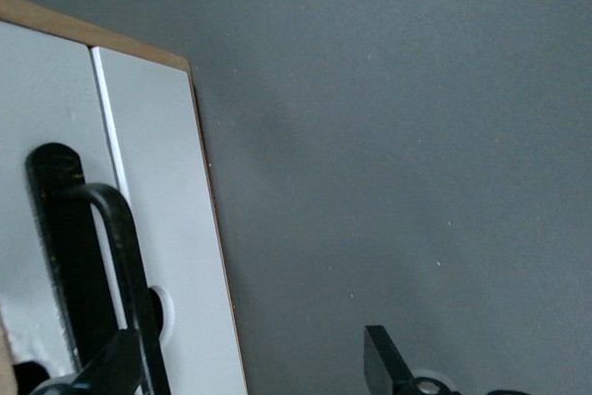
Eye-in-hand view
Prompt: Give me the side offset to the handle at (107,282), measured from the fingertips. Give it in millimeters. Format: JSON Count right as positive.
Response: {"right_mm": -79}

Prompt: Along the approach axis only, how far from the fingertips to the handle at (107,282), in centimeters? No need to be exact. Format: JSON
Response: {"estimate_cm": 4}

